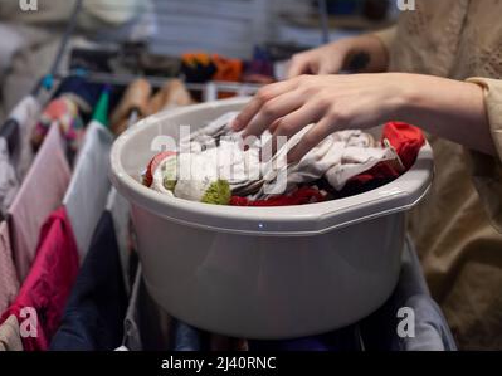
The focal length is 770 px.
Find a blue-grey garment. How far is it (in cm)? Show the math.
Position in the image: (96, 297)
Edge pixels: (84, 350), (110, 213)
Size in pixels = sqrt((110 - 84)^2 + (350 - 213)^2) = 139 px
True size: about 18.8 cm
Depth = focal length * true size / size in pixels = 770 * 18.8 / 139 = 104.1 cm
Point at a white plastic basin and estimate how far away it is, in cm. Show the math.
Position in the image: (264, 247)
Edge pixels: (133, 219), (398, 272)
Size in pixels = sqrt((398 - 133)^2 + (272 - 219)^2) = 270 px
True size: about 31.9 cm
Depth = focal length * true size / size in pixels = 770 * 31.9 / 270 = 91.0 cm
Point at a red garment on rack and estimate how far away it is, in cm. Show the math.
Position in the image: (48, 282)
Edge pixels: (29, 350), (64, 209)
Size in pixels = sqrt((64 - 29)^2 + (350 - 209)^2) = 145 px
True size: about 20.3 cm
Depth = focal length * true size / size in pixels = 770 * 20.3 / 145 = 107.8 cm
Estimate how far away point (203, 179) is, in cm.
92.7
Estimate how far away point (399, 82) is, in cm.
86.5
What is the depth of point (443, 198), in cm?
109.0
